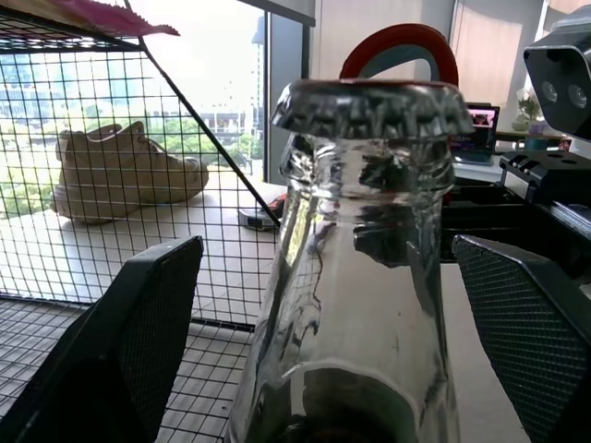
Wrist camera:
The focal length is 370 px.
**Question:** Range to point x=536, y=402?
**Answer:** Looks like 6.7 centimeters.

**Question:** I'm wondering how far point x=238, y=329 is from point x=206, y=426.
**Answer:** Close to 8.6 centimeters.

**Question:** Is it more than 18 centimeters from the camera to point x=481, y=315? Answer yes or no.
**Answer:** no

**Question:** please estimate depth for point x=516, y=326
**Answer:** Roughly 7.3 centimeters from the viewpoint.

